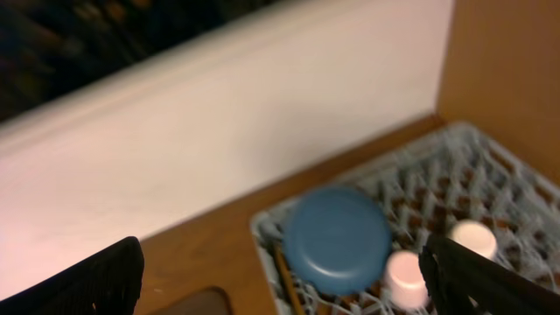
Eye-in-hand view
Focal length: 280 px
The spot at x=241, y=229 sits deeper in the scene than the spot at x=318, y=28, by 168 mm.
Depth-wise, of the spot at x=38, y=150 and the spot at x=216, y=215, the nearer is the spot at x=38, y=150.
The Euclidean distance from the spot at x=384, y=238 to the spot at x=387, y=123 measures 358 mm.
